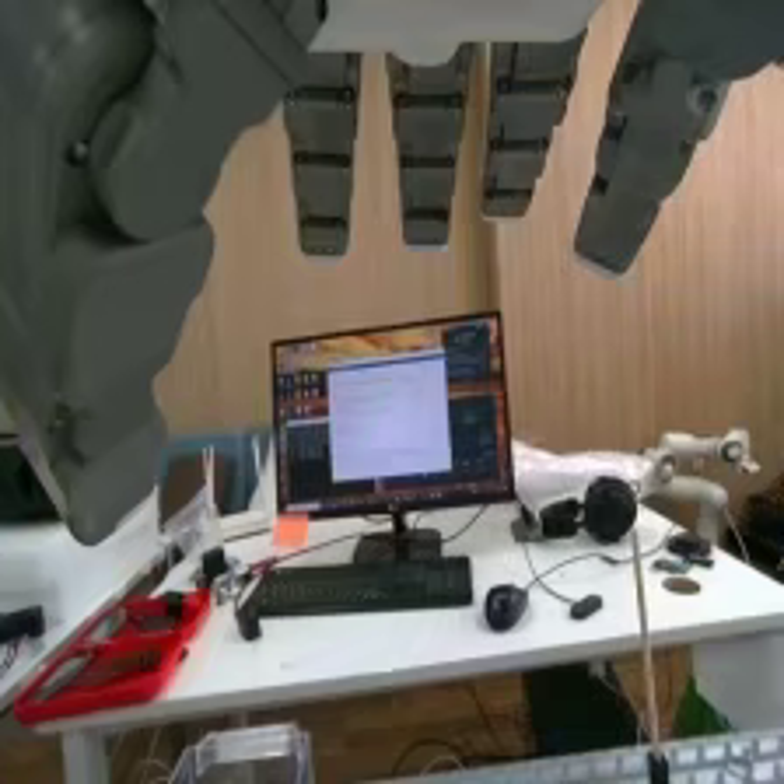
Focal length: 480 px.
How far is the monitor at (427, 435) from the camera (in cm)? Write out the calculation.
Real size ≈ 52.0 cm
Endpoints: (278, 447), (508, 429)
Apparent size = √((508 - 278)² + (447 - 429)²) = 231 px
Depth = focal length × real size / apparent size = 480 × 52.0 / 231 = 108.1 cm
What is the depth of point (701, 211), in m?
2.676
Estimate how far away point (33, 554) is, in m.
0.925
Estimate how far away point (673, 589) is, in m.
0.814
